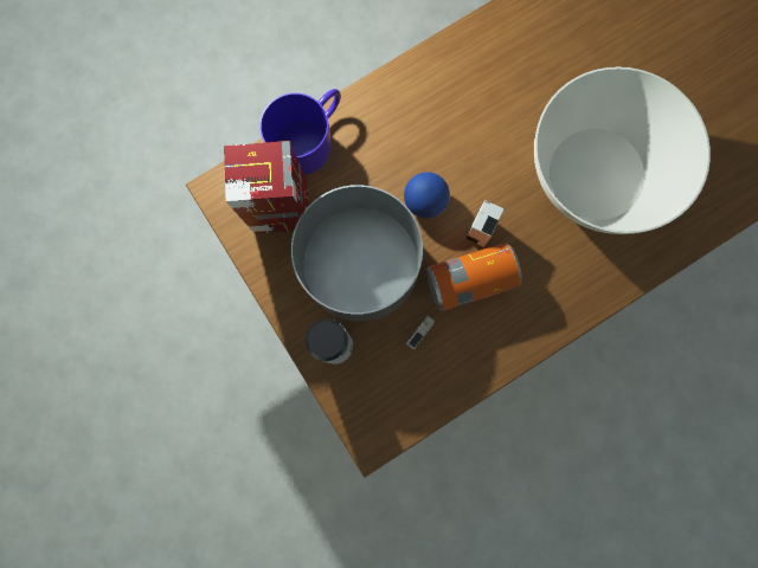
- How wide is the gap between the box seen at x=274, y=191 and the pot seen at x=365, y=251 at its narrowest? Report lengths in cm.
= 0.5
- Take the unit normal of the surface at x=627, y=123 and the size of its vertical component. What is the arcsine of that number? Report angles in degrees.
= 29
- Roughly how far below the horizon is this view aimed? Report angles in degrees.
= 81
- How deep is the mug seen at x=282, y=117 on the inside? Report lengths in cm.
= 8.1
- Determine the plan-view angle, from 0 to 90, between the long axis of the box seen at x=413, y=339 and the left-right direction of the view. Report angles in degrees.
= 52
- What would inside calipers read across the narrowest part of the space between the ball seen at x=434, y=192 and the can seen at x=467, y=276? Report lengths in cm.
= 6.8
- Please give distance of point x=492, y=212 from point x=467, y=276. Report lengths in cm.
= 9.6
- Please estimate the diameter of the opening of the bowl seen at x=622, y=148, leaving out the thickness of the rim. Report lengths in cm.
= 22.6
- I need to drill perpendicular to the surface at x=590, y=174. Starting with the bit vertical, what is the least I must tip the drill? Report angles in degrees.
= 0
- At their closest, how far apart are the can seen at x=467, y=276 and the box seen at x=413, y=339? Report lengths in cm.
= 1.8
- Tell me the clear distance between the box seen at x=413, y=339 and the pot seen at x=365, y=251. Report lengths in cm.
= 3.9
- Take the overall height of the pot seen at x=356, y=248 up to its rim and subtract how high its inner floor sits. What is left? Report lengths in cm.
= 10.5
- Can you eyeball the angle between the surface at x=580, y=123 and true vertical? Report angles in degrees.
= 31
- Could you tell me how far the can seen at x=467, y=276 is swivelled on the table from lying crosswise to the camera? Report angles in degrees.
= 17
